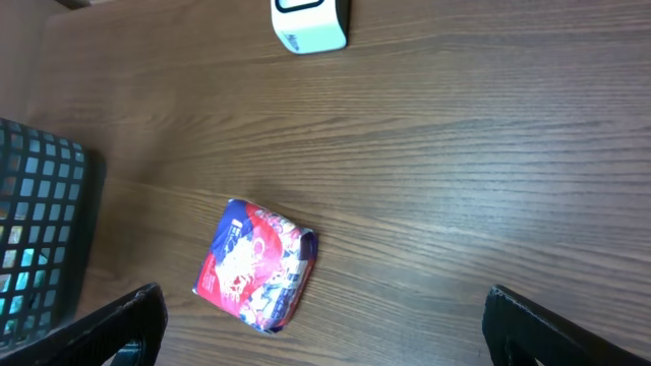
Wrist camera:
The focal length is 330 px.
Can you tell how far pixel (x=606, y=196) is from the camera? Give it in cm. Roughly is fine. roughly 30 cm
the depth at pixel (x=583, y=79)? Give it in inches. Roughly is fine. roughly 13 in
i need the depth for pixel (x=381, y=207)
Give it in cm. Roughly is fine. roughly 39 cm
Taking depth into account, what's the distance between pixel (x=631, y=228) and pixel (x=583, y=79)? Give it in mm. roughly 145 mm
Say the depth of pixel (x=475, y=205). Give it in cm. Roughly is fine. roughly 34 cm
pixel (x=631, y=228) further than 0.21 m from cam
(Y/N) Y
